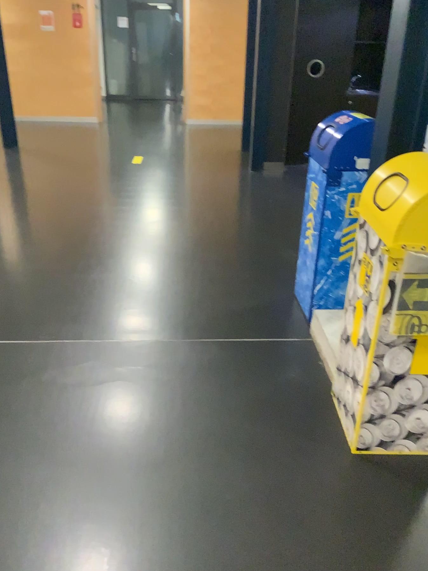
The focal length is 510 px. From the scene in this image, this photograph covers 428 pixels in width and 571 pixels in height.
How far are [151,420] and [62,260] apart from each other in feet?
5.90

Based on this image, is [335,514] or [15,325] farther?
[15,325]

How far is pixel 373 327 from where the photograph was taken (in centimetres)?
173

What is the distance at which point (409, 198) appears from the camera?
1613mm

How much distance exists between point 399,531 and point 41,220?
11.9ft

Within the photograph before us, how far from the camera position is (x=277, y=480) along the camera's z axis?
1.83m

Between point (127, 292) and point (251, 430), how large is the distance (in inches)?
54.3

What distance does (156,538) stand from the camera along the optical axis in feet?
5.25

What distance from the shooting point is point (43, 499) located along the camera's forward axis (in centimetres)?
172

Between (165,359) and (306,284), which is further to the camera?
(306,284)

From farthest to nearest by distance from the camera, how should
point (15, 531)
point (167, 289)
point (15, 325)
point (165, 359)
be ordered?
point (167, 289) → point (15, 325) → point (165, 359) → point (15, 531)

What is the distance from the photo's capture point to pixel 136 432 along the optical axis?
6.63ft

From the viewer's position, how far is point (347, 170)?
2488mm

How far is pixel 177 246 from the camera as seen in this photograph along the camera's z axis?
3.82 meters

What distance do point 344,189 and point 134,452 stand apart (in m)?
1.57

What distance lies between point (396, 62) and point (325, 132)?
562 millimetres

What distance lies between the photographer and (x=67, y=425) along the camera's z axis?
2.04m

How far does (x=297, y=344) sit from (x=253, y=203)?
253 centimetres

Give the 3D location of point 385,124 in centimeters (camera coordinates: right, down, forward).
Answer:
(70, -65, 207)

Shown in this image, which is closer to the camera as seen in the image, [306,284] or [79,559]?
[79,559]

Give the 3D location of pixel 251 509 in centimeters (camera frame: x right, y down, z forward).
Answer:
(13, 75, 172)

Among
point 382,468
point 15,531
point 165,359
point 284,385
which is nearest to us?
point 15,531

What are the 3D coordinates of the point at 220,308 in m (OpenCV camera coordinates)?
(0.04, 0.14, 2.96)
